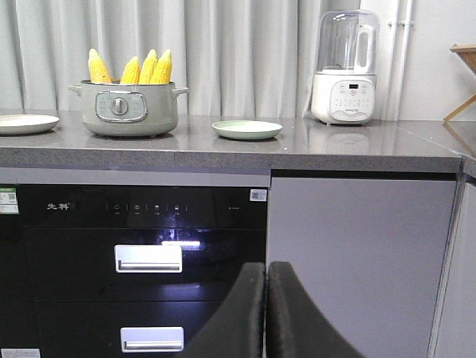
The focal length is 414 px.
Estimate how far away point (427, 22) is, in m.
1.50
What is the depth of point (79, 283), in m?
1.05
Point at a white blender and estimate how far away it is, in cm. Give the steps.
Location: (343, 70)
Edges: (316, 65), (374, 68)
Size in pixels = √((374 - 316)² + (68 - 65)²) = 58 px
Real size ≈ 21.2 cm
Distance from the camera = focal length · real size / size in pixels = 414 · 21.2 / 58 = 151.3 cm
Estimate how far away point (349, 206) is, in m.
1.03
